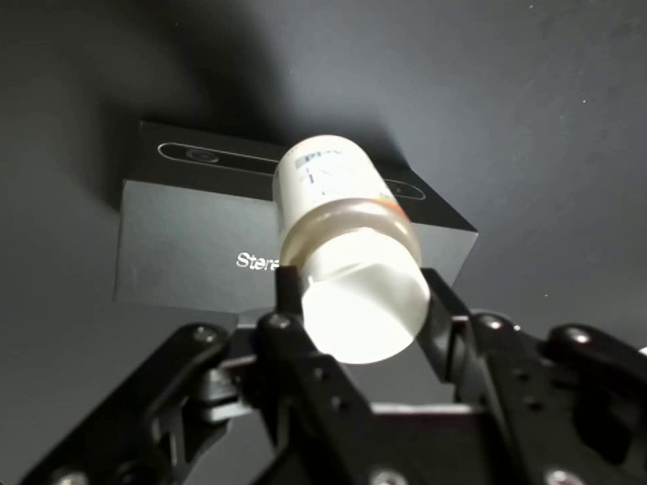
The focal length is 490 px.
Question: Determine the physical width of the white bottle. Answer in a sentence.
Answer: In reality, the white bottle is 4.2 cm wide.

